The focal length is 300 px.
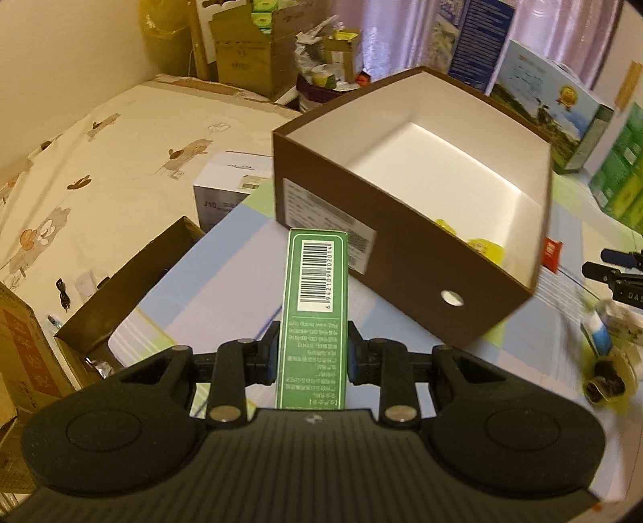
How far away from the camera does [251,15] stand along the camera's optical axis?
1041 millimetres

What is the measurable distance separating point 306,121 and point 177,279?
0.667 feet

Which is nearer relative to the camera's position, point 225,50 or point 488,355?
point 488,355

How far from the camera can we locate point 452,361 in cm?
8.3

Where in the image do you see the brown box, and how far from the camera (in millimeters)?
[442,169], 422 millimeters

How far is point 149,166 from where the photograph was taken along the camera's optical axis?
79.5cm

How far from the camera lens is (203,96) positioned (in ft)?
3.448

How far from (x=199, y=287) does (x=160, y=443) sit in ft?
0.817

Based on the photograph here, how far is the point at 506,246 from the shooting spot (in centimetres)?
33.1

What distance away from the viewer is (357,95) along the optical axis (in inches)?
12.27

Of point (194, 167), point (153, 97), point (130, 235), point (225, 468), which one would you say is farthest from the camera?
point (153, 97)

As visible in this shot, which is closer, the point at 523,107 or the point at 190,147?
the point at 523,107

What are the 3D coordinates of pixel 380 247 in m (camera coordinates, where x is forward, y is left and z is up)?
(0.242, -0.055, 0.006)

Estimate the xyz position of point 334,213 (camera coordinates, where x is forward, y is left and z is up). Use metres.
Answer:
(0.254, -0.017, 0.035)

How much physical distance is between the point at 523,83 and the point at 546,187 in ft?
1.420

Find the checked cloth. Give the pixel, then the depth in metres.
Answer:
(225, 282), 0.286 metres

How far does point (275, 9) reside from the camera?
0.997 metres

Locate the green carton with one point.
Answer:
[314, 306]

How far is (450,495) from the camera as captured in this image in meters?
0.035

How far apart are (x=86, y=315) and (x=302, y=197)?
0.437m
